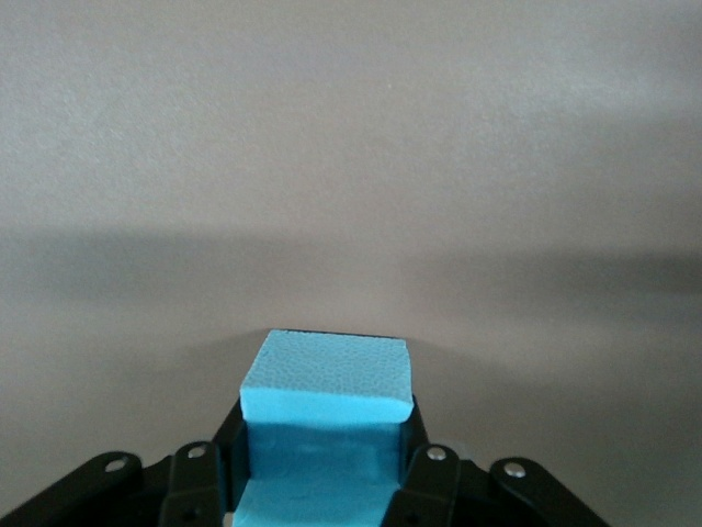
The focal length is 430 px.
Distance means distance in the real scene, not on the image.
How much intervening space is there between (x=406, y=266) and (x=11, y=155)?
0.18 m

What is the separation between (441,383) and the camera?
0.636ft

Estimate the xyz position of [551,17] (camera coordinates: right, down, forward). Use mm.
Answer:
(80, -102, 171)

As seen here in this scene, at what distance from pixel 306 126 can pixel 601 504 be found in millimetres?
223

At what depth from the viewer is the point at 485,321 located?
0.19 m

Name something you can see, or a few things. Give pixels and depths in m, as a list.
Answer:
- light blue block (326, 379): 0.141 m

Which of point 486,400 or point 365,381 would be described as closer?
point 365,381

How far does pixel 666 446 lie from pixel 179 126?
26.4 centimetres

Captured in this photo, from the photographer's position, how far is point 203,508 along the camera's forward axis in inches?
3.38

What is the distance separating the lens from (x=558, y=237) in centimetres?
18.4

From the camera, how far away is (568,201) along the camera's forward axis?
18.2 centimetres

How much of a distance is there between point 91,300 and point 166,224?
5.0 cm

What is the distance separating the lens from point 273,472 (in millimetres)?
136

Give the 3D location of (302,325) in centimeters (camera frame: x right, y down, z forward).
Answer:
(-2.3, 2.6, 19.1)

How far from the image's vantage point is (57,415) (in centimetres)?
20.1

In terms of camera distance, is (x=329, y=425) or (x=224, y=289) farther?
(x=224, y=289)

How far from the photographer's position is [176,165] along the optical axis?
182 mm
